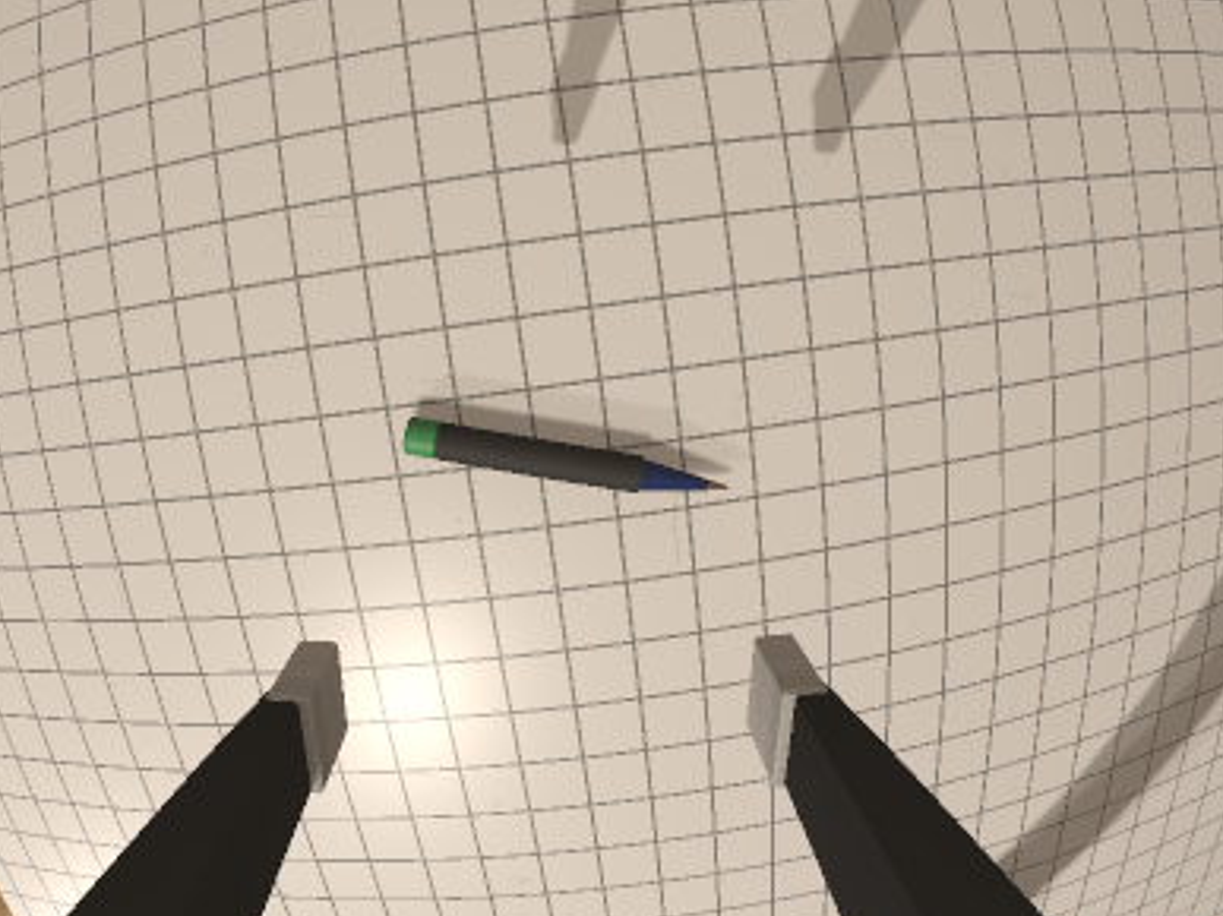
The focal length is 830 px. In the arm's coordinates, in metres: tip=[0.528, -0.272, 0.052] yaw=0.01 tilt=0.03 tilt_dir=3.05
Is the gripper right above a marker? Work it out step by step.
Marker: pixel (545, 459)
Going straight down, the gripper lands at: (557, 477)
Gap right in the image ≈ -0.004 m
Gap up in the image ≈ 0.006 m
Image right, in the arm's axes = (cos(yaw), sin(yaw)) = (cos(0.01), sin(0.01)) = (1.000, 0.010)
Image up, in the arm's axes = (-sin(yaw), cos(yaw)) = (-0.010, 1.000)
Move = gap right × image right + gap up × image up = -0.004 × (1.000, 0.010) + 0.006 × (-0.010, 1.000) = (-0.004, 0.006) m
Goal = tip + move = (0.528, -0.272) + (-0.004, 0.006) = (0.524, -0.266) m
Distance to move = √((-0.004)² + 0.006²) = 0.007 m
Lined up (within 0.02 m)? 0.007 < 0.02, so yes
